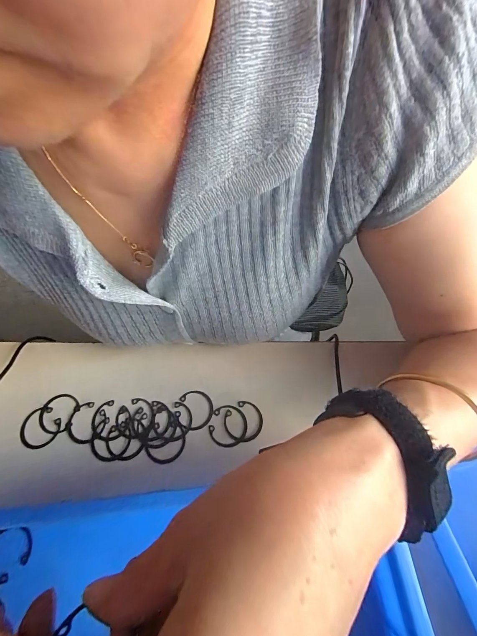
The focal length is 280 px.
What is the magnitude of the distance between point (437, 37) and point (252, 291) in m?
0.154

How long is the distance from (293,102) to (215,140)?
0.128 feet

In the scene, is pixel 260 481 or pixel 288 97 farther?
pixel 288 97

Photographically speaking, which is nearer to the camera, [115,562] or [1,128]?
[1,128]

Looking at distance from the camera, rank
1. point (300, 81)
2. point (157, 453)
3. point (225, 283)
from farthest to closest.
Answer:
point (157, 453), point (225, 283), point (300, 81)

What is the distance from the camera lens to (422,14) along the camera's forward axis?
0.375ft

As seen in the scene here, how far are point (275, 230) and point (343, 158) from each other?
0.167ft

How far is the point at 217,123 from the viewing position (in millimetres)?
123

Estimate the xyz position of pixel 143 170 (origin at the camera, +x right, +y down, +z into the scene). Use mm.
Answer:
(-47, -73, 137)

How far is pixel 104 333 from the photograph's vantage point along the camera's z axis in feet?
0.804

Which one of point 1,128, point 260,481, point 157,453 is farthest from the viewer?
point 157,453

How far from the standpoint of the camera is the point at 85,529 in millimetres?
228

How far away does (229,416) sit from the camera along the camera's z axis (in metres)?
0.262

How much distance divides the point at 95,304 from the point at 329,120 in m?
0.199

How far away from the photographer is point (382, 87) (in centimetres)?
12.4

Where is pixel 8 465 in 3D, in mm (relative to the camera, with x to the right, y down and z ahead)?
(-195, 125, 235)

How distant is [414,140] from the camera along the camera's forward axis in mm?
136

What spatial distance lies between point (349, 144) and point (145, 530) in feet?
1.006

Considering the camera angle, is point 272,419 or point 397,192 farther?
point 272,419

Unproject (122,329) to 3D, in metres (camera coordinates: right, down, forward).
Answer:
(-0.102, 0.010, 0.241)

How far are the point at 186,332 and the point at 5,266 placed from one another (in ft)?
0.463

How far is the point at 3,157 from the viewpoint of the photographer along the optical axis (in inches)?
5.36

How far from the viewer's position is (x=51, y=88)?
0.064m
